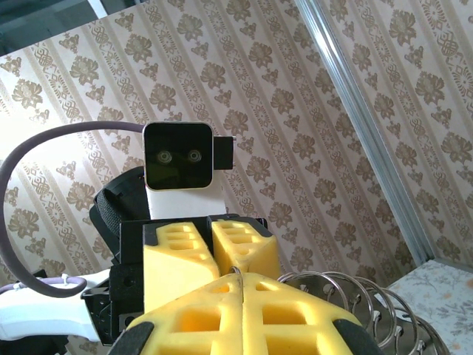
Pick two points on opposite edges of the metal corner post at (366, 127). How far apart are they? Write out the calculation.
Physical span ≈ 5.5 cm
Endpoints: (356, 133), (375, 124)
Span in the image = sqrt((375 - 356)^2 + (133 - 124)^2) = 21 px
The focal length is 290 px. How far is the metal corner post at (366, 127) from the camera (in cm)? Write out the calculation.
Depth = focal length * physical span / span in the image = 290 * 5.5 / 21 = 76.0 cm
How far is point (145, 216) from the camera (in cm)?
24.5
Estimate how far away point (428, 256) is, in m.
0.806
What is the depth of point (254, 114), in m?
0.770
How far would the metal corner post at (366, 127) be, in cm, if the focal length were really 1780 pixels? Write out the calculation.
Depth = focal length * physical span / span in the image = 1780 * 5.5 / 21 = 466.2 cm
